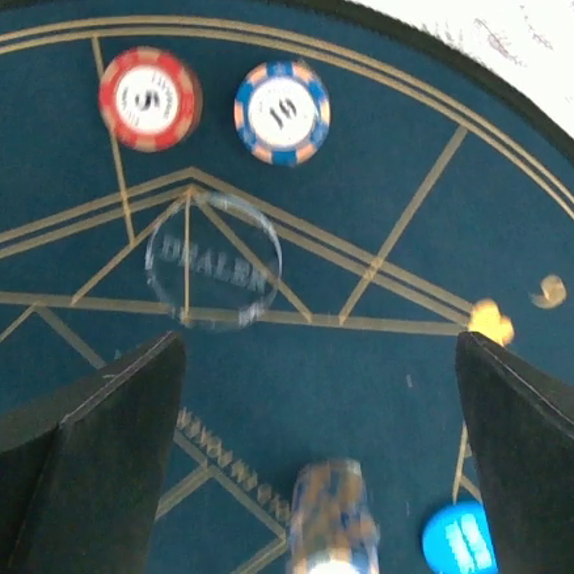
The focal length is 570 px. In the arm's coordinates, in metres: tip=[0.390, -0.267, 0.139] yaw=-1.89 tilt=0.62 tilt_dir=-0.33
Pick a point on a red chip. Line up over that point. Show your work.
Red chip: at (150, 98)
Spot straight below the gripper: (324, 239)
Offset right in the image ≈ -0.073 m
Offset up in the image ≈ 0.063 m
Image right, in the arm's axes = (cos(yaw), sin(yaw)) = (cos(-1.89), sin(-1.89)) = (-0.314, -0.949)
Image up, in the arm's axes = (-sin(yaw), cos(yaw)) = (0.949, -0.314)
Move = offset right × image right + offset up × image up = -0.073 × (-0.314, -0.949) + 0.063 × (0.949, -0.314) = (0.083, 0.049) m
New position = tip + move = (0.390, -0.267) + (0.083, 0.049) = (0.473, -0.218) m
Length of the move = √(0.083² + 0.049²) = 0.096 m
Lined up before the move (within 0.02 m)? 0.096 ≥ 0.02, so no
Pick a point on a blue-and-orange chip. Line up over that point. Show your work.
Blue-and-orange chip: at (282, 112)
Spot straight below the gripper: (324, 239)
Offset right in the image ≈ -0.018 m
Offset up in the image ≈ 0.058 m
Image right, in the arm's axes = (cos(yaw), sin(yaw)) = (cos(-1.89), sin(-1.89)) = (-0.314, -0.949)
Image up, in the arm's axes = (-sin(yaw), cos(yaw)) = (0.949, -0.314)
Move = offset right × image right + offset up × image up = -0.018 × (-0.314, -0.949) + 0.058 × (0.949, -0.314) = (0.061, -0.001) m
New position = tip + move = (0.390, -0.267) + (0.061, -0.001) = (0.451, -0.268) m
Length of the move = √(0.061² + (-0.001)²) = 0.061 m
Lined up before the move (within 0.02 m)? 0.061 ≥ 0.02, so no
